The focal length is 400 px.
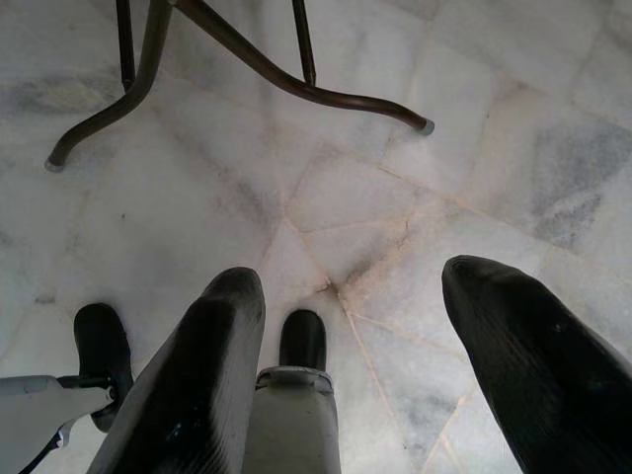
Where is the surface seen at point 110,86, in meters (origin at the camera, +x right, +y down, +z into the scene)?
(-0.360, -0.257, 0.690)

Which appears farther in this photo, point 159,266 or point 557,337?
point 159,266

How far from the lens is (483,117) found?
699 millimetres

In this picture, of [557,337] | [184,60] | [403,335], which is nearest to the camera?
[557,337]

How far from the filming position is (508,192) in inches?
26.76

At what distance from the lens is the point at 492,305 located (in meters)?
0.08

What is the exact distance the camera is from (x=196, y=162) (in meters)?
0.67

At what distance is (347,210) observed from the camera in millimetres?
666

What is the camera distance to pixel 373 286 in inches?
25.53

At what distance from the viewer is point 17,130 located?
2.224ft

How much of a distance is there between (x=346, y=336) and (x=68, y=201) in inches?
20.06

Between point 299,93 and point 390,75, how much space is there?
0.25 m

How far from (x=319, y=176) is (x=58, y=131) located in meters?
0.45

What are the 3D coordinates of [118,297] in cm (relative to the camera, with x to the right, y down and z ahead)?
(-32.0, 10.4, 64.3)

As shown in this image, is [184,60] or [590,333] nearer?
[590,333]

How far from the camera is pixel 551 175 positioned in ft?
2.25

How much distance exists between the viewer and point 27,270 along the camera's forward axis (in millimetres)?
646

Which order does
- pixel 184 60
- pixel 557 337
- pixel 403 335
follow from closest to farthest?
pixel 557 337 < pixel 403 335 < pixel 184 60

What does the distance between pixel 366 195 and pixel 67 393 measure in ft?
1.62

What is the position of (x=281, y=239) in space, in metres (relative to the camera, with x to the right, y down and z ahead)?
(-0.058, 0.010, 0.658)

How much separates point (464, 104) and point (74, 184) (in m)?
0.68

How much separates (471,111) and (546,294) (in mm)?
707

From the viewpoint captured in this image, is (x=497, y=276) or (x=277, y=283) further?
(x=277, y=283)
